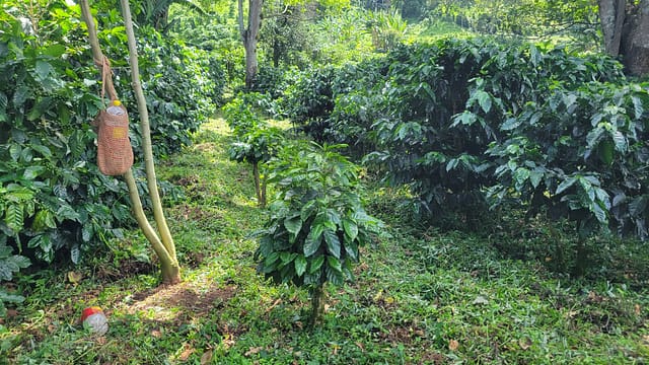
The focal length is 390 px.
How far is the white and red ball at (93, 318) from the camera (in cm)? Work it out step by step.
Opposite edges: (96, 306), (96, 334)
True size ≈ 16.2 cm
Size in the image = 334 - 306 = 28 px
Distance = focal length * true size / size in the image = 390 * 16.2 / 28 = 225.6 cm
